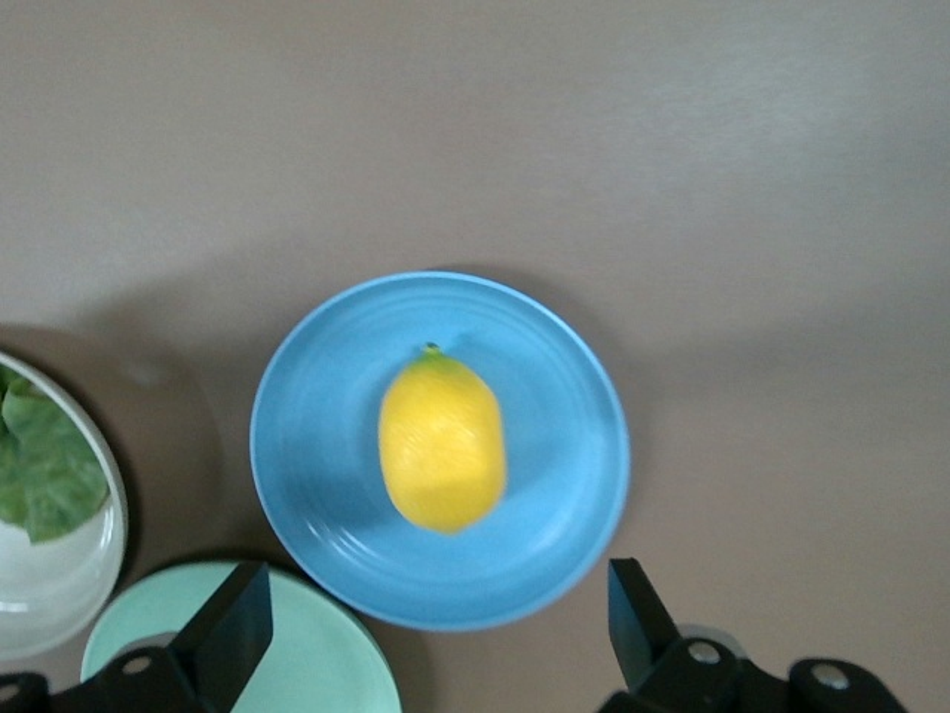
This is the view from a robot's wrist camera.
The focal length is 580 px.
If the wrist camera were rolled a half turn about its viewing axis before the shot, which side of the green lettuce leaf would the lemon appear on, right or left?
Answer:
Left
Suppose a tracker confused the two and placed the green lettuce leaf at the lemon's location. In the image, is its error toward the right or left?
Answer:
Right
